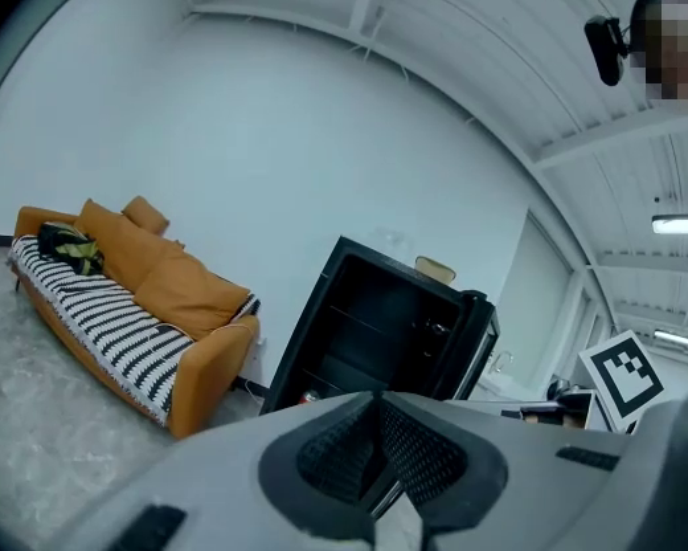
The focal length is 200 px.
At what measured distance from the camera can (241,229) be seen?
1.114 metres

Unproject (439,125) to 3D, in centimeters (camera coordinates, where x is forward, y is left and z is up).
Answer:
(129.0, -71.2, 122.2)

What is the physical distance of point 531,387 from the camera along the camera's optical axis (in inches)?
67.03

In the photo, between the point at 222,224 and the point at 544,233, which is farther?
the point at 544,233

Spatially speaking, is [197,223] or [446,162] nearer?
[197,223]

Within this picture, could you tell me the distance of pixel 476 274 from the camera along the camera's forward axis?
4.384 ft

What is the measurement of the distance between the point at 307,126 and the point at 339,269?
3.939 feet

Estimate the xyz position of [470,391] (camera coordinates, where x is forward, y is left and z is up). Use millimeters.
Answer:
(544, -438, -407)

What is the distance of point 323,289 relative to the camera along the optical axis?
47.2cm

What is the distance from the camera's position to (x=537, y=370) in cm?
173.7

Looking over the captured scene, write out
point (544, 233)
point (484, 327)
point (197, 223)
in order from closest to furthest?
1. point (484, 327)
2. point (197, 223)
3. point (544, 233)

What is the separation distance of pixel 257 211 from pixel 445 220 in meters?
1.223

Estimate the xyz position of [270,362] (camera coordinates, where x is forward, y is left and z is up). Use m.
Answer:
(1.157, 0.469, -0.528)

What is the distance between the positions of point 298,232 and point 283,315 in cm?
49.3

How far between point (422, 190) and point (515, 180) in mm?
1116

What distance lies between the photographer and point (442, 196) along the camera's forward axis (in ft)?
4.217

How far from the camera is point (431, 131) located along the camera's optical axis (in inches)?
50.40

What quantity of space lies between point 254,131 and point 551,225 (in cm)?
295.7

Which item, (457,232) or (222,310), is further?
(457,232)

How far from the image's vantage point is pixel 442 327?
43.8 centimetres

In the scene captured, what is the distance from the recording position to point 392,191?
4.054ft

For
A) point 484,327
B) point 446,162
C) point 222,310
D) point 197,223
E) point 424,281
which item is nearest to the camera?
point 484,327

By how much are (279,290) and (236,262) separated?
0.300 meters
